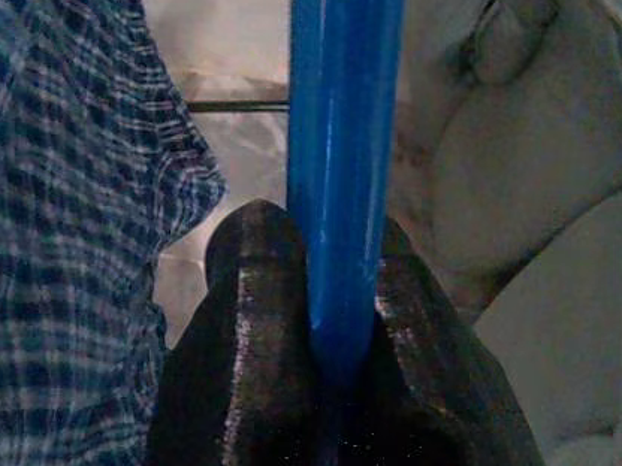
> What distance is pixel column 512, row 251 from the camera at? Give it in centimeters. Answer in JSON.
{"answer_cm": 62.0}
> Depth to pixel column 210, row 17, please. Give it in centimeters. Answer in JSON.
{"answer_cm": 93.3}
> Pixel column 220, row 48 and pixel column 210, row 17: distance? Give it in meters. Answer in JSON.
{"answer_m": 0.060}
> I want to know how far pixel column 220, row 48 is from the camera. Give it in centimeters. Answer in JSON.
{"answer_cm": 91.9}
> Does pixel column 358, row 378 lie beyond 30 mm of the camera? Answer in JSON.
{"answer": true}
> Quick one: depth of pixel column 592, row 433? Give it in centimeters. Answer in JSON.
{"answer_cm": 39.9}
